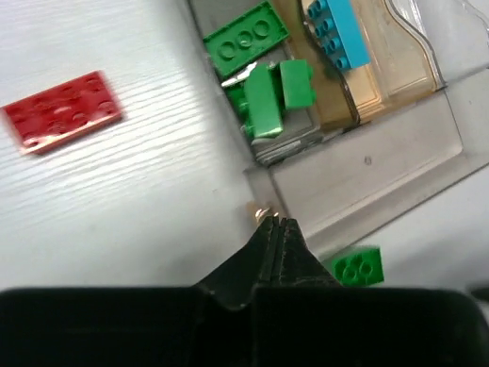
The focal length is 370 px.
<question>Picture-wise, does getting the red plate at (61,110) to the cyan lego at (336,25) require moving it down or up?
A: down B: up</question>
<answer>B: up</answer>
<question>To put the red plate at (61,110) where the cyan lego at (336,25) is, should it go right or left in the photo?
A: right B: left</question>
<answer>A: right</answer>
